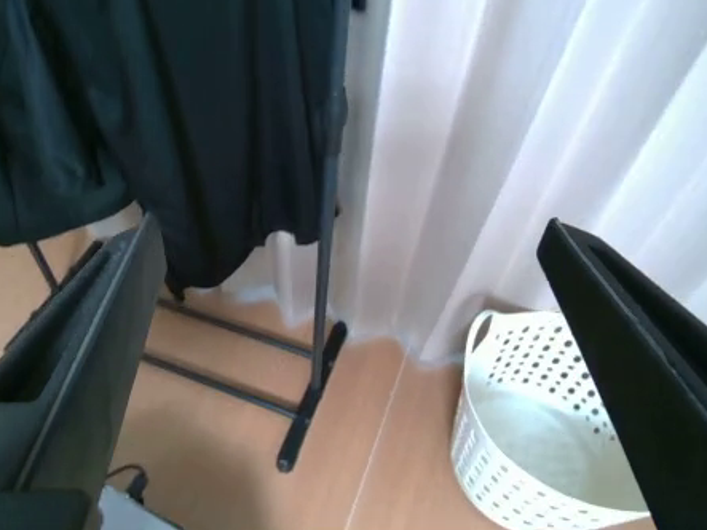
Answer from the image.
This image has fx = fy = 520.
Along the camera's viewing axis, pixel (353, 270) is 119.1 cm out.
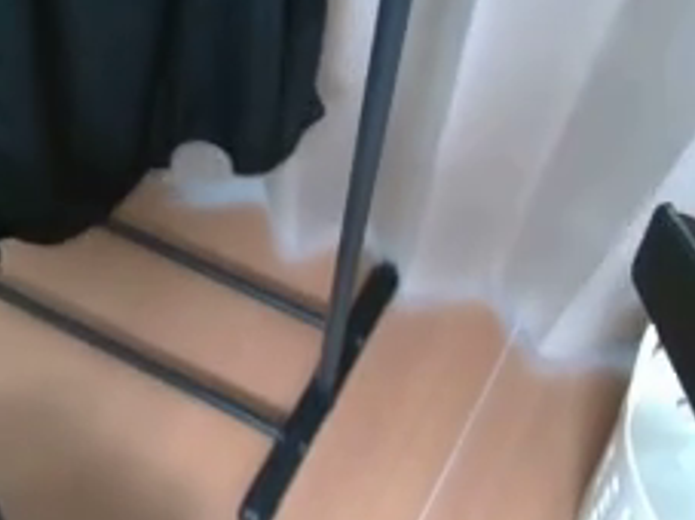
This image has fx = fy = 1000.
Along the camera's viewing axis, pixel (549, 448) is 124.1 cm out.
